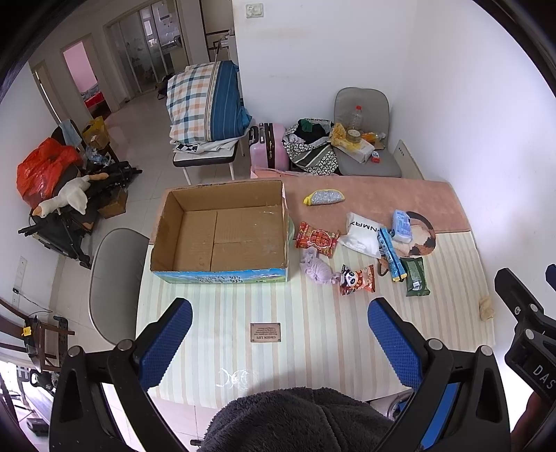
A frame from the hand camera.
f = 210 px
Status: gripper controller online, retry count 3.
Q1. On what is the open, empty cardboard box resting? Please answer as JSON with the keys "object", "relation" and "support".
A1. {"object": "cardboard box", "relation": "on", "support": "table"}

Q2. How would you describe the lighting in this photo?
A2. The scene is brightly and fairly evenly lit.

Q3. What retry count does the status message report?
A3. The status message reports a retry count of 3.

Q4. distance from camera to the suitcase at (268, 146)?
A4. 45.0 inches

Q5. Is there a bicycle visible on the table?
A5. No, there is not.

